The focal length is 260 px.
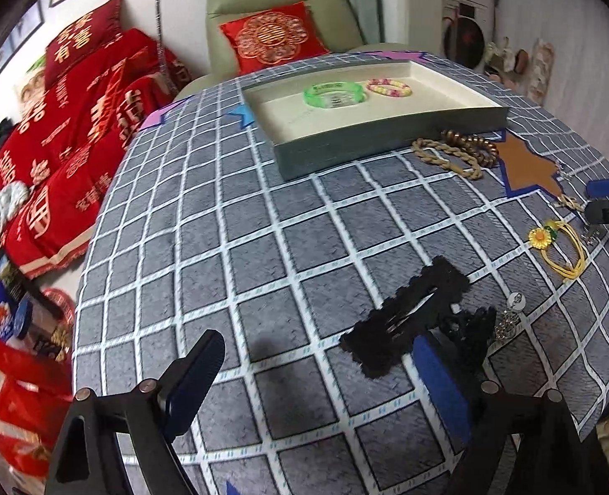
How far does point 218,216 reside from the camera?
192 millimetres

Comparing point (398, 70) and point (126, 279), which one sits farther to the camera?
point (398, 70)

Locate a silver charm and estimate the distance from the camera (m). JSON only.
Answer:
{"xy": [508, 318], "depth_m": 0.109}

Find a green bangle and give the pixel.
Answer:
(334,94)

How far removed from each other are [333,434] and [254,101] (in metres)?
0.380

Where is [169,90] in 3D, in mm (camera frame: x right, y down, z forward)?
(-544, -635, 785)

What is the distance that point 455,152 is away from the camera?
196mm

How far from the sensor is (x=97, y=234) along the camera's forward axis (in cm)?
21.8

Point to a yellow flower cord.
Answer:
[560,244]

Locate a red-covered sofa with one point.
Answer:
(65, 115)

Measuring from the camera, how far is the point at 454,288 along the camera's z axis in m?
0.125

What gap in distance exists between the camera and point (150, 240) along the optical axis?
0.632 ft

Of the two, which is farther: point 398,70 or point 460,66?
point 460,66

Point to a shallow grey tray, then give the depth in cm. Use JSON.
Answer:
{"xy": [380, 142], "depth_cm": 20.2}

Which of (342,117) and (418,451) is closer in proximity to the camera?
(418,451)

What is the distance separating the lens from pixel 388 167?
0.644 feet

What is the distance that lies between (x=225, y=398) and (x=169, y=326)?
60mm

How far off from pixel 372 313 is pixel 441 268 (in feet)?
0.164

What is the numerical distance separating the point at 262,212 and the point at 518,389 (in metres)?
0.203

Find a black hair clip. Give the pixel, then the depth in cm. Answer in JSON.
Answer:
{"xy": [405, 315], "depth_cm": 12.1}

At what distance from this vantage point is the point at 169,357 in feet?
0.427

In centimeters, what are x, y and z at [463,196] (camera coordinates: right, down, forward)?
(12.2, -4.2, 16.8)

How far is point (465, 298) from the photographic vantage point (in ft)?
0.404
